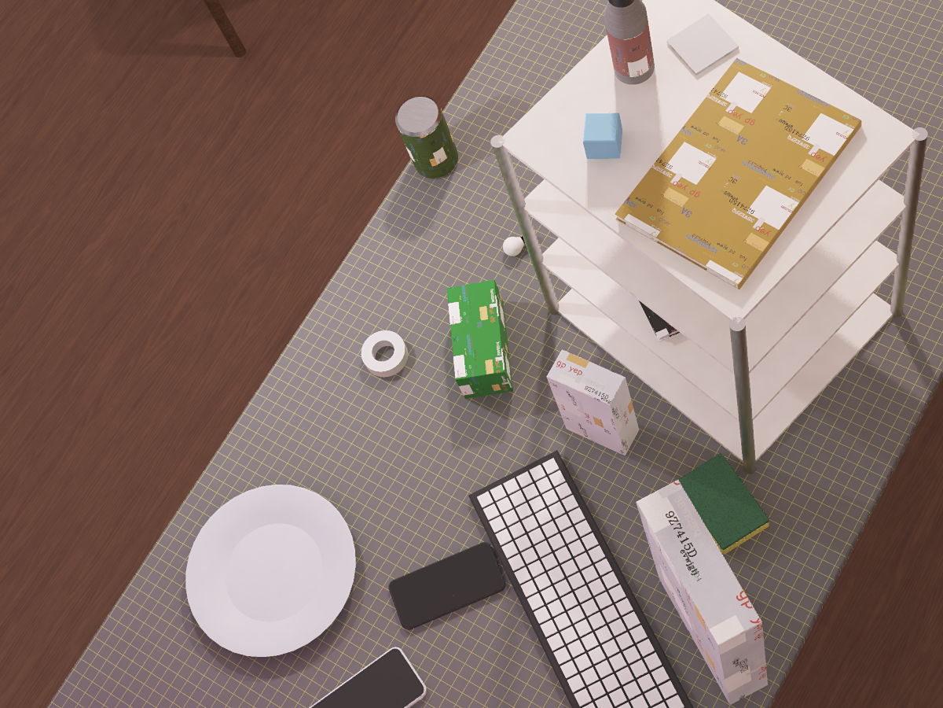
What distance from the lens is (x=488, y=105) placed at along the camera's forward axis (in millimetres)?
2216

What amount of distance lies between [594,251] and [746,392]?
0.798 ft

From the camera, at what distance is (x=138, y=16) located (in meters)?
3.53

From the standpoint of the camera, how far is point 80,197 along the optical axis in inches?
131.89

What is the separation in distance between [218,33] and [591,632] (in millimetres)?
2071

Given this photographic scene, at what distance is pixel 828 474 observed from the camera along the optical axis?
1.89m

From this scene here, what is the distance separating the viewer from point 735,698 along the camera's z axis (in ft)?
5.83

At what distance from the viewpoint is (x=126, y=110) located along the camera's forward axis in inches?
134.81

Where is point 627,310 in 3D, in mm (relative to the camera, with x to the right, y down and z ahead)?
(194, -54, 1872)

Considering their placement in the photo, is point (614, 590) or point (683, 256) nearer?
point (683, 256)

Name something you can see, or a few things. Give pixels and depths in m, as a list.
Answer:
- sponge [724,503]: 1.874 m
- bulb [513,245]: 2.083 m

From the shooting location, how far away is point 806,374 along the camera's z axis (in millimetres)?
1942

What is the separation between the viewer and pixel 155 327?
10.407ft

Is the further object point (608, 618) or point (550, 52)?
point (550, 52)

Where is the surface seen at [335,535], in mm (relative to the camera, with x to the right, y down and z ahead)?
(-177, 237, 1971)

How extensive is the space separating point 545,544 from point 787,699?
0.91m

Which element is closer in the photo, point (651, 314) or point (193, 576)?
point (651, 314)

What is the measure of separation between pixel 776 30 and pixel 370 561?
954mm
